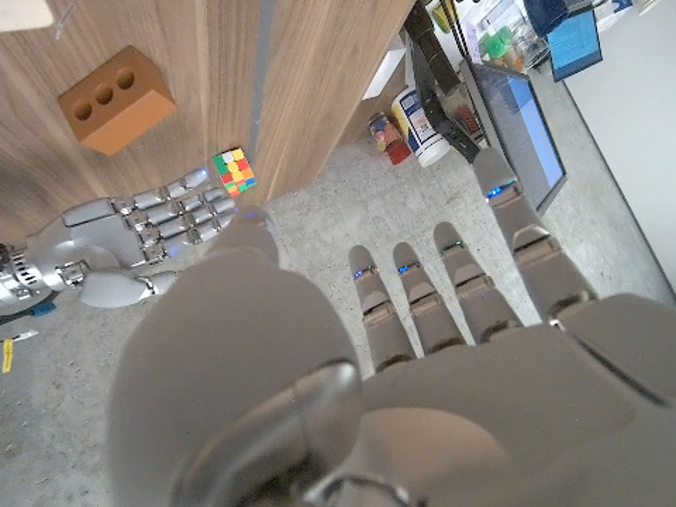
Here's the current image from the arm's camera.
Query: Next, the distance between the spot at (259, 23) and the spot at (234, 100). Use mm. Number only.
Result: 126
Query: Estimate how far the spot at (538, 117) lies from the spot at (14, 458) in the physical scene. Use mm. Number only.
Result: 1588
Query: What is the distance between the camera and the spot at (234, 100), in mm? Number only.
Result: 509
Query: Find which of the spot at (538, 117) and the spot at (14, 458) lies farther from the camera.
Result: spot at (538, 117)
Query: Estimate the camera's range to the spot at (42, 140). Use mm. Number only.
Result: 407
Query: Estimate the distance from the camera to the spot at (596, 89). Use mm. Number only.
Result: 1700
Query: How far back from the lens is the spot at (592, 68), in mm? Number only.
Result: 1687
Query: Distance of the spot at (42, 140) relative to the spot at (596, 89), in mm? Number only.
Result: 2356
